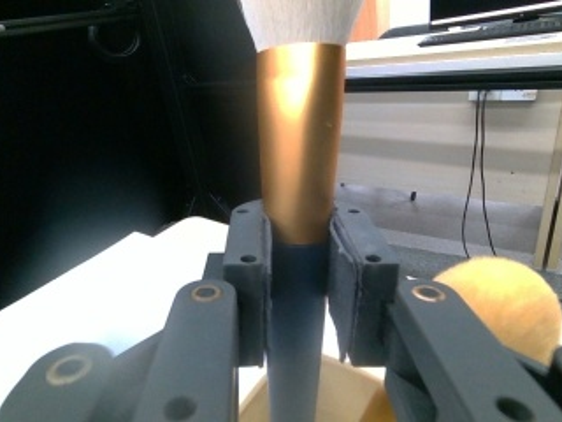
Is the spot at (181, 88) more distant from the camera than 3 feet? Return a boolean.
True
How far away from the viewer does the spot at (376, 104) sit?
Roughly 4.5 feet
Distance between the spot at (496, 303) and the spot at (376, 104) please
Roughly 4.4 feet
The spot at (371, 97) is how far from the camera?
Roughly 4.5 feet
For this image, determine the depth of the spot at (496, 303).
Roughly 0.4 feet
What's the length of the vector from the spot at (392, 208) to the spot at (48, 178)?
Roughly 4.6 feet
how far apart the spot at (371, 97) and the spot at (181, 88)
Roughly 2.3 feet
